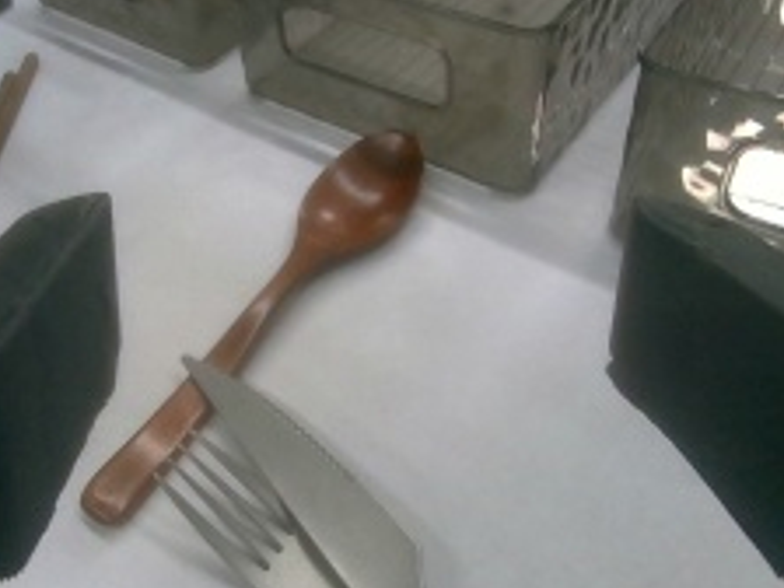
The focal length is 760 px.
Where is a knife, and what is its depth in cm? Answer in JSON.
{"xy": [365, 547], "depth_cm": 20.1}
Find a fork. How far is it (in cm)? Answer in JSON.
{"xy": [232, 509], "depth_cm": 22.0}
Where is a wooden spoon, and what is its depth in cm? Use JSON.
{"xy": [365, 187], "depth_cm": 29.1}
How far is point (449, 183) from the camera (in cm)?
31.4
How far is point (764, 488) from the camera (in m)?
0.075
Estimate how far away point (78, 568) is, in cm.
21.3
